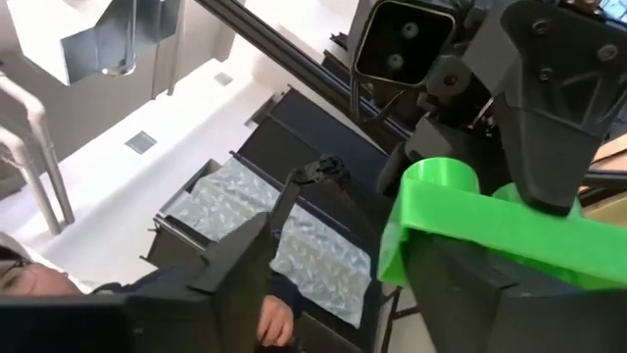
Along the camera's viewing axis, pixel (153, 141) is 355 centimetres out.
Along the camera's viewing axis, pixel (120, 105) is 341 centimetres out.
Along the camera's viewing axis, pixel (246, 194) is 267 centimetres out.
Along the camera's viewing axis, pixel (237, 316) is 7 centimetres out.
